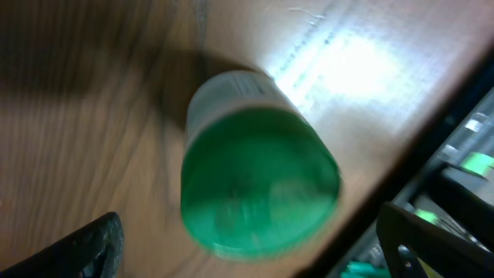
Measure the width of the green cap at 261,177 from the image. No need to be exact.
60 mm
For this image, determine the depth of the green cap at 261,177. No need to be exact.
87 mm
